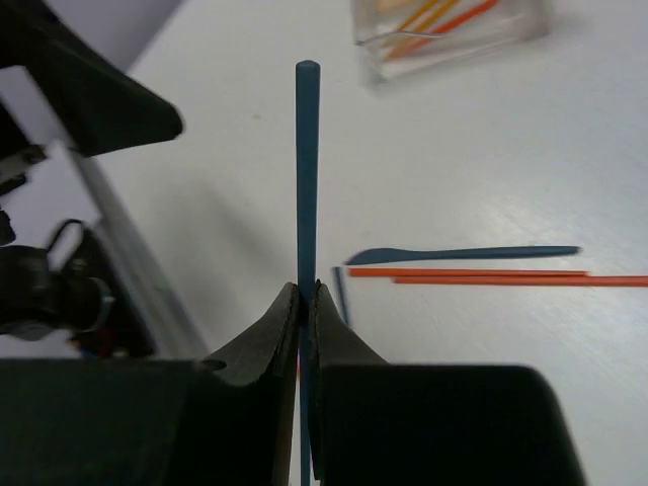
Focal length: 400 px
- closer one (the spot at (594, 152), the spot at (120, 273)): spot at (594, 152)
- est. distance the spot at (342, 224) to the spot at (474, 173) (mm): 126
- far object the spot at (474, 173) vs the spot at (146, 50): spot at (146, 50)
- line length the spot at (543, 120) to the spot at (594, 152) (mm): 47
